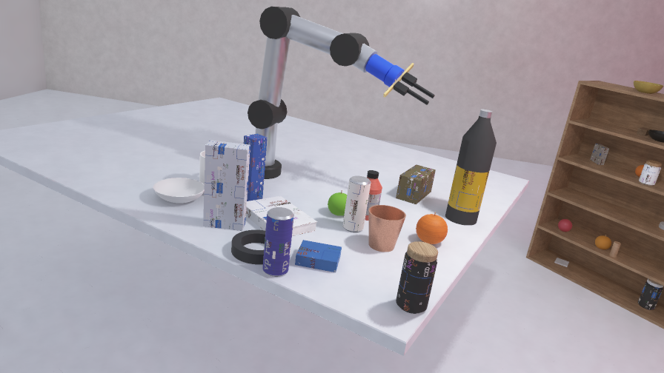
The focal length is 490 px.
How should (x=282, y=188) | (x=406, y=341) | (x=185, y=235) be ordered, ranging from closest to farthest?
(x=406, y=341), (x=185, y=235), (x=282, y=188)

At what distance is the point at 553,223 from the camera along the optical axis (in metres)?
2.639

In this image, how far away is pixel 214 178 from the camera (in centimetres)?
111.7

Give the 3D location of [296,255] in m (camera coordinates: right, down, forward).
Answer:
(-0.076, 0.146, 1.039)

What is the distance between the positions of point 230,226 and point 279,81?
1.570 ft

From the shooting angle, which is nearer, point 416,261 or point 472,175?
point 416,261

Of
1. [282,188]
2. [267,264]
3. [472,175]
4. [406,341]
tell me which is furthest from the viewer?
[282,188]

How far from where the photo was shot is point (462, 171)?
131.2 cm

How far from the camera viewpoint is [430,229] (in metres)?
1.181

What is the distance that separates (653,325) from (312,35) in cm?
200.9

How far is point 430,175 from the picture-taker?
4.914 feet

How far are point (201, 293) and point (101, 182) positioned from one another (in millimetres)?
827

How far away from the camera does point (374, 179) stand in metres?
1.280

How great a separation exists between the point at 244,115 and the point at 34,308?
3.610ft

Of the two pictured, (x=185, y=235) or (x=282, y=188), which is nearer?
(x=185, y=235)

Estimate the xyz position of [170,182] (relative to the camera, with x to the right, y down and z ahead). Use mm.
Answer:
(-434, -11, 1322)

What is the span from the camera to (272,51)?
54.11 inches

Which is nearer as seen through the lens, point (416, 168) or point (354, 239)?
point (354, 239)

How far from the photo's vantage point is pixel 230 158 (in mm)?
1099

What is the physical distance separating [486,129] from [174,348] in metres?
1.252

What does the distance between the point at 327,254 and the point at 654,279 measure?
6.070ft

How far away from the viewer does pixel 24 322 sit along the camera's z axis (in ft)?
5.683

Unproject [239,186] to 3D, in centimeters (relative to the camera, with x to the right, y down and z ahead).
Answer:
(-21.0, 0.1, 112.3)
